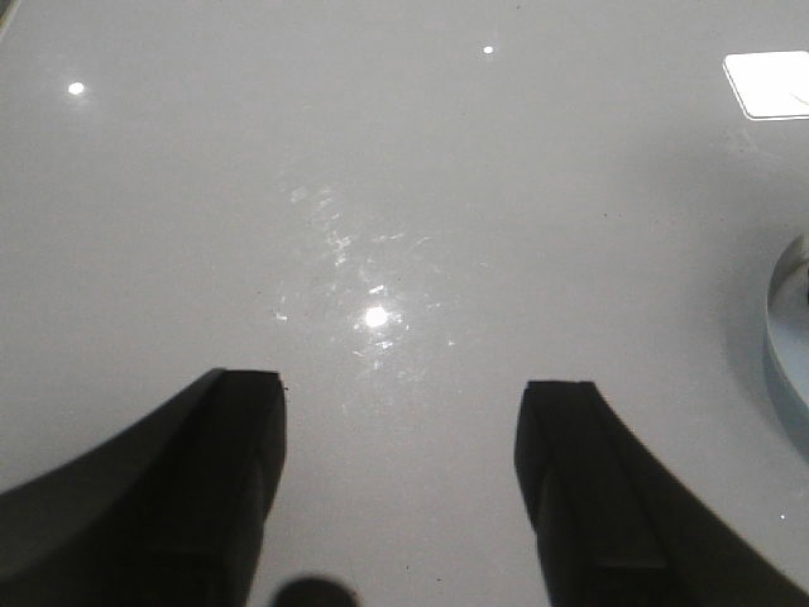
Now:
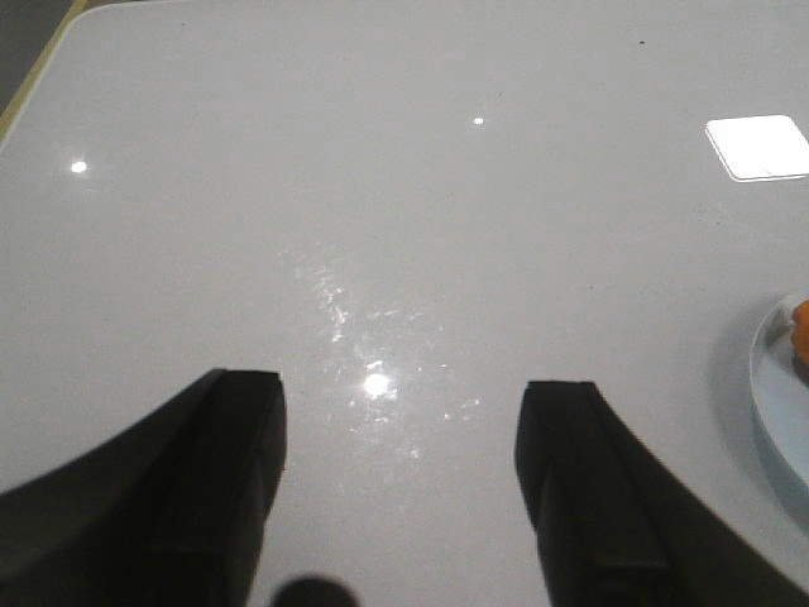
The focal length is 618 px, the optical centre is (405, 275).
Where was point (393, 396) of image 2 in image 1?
[398, 321]
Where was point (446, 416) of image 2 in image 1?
[452, 342]
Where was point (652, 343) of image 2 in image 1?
[665, 274]
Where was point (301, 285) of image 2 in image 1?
[303, 206]
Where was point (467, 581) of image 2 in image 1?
[470, 501]
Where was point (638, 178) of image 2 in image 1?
[657, 106]
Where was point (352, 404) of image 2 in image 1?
[355, 327]
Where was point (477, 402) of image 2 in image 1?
[484, 328]
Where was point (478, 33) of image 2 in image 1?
out of view
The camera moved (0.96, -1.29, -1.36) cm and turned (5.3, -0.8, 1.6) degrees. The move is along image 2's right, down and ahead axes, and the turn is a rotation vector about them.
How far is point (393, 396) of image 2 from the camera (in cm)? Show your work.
In image 1: (398, 321)
Lens distortion: small
Without the rotation = (398, 321) rotated by (-5.3, 0.8, -1.6) degrees = (409, 379)
Shift in y = 379 - 396 = -17 px
Pixels from centre = 379 - 275 = 104 px
Depth = (focal length * move down - pixels from centre * move ahead) / shift = (618 * (-1.29) - 104 * (-1.36)) / (-17) = (-797.22 - (-141.44)) / (-17) = -655.78 / (-17) = 38.6 cm
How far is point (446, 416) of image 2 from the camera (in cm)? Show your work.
In image 1: (452, 342)
Lens distortion: small
Without the rotation = (452, 342) rotated by (-5.3, 0.8, -1.6) degrees = (464, 399)
Shift in x = 464 - 446 = 18 px
Pixels from centre = 464 - 405 = 59 px
Depth = (focal length * move right - pixels from centre * move ahead) / shift = (618 * 0.96 - 59 * (-1.36)) / 18 = (593.28 - (-80.24)) / 18 = 673.52 / 18 = 37.4 cm
